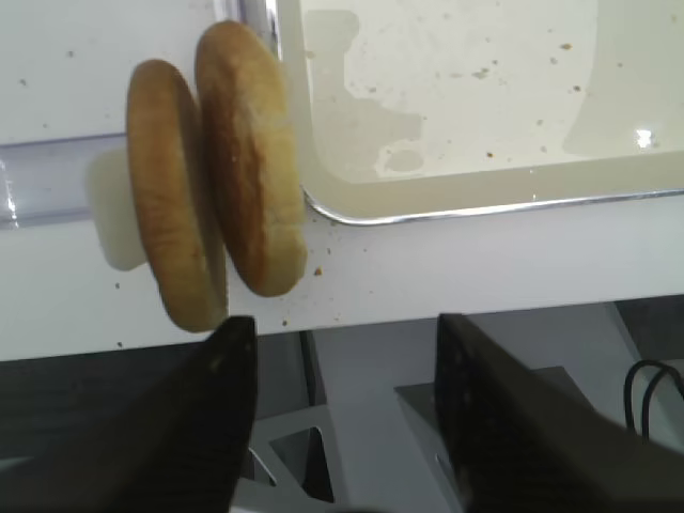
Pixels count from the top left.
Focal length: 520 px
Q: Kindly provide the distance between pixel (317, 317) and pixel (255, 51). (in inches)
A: Roughly 5.4 in
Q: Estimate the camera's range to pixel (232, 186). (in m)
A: Roughly 0.170 m
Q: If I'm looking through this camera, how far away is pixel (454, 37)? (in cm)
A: Roughly 20.6 cm
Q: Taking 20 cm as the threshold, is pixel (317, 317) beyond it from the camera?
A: Yes
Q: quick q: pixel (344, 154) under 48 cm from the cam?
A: Yes
